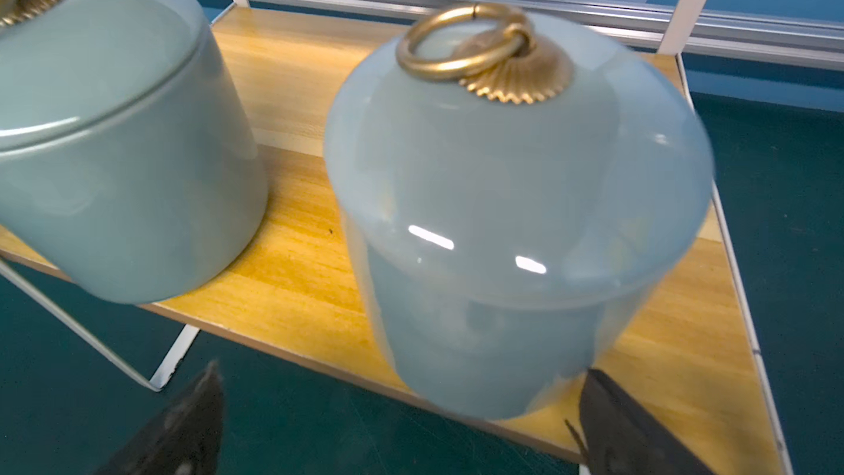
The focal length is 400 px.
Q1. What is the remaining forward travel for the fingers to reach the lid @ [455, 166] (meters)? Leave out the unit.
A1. 0.005

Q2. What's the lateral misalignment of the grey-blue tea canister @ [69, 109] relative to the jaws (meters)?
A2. 0.082 to the left

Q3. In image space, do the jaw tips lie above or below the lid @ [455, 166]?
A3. Below.

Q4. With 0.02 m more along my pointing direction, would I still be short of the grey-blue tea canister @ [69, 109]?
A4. Yes.

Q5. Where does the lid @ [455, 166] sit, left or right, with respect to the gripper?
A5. right

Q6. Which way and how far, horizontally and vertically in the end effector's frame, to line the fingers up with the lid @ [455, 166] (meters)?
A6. 0.012 to the right, then 0.057 up

